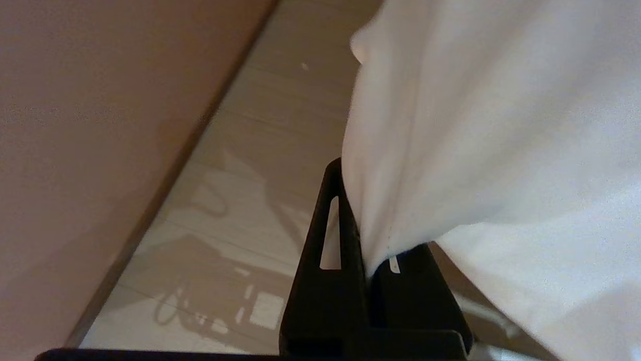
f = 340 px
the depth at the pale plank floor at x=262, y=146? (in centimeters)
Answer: About 103.0 cm from the camera.
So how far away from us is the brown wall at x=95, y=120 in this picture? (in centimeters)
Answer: Estimated at 68.4 cm.
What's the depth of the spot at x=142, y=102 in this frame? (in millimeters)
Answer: Estimated at 794 mm.
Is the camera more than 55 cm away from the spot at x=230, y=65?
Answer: Yes
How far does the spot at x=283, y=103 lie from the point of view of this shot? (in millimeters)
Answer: It's roughly 1089 mm from the lens.
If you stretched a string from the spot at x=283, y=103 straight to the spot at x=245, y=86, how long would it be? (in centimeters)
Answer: Around 14.4 cm.
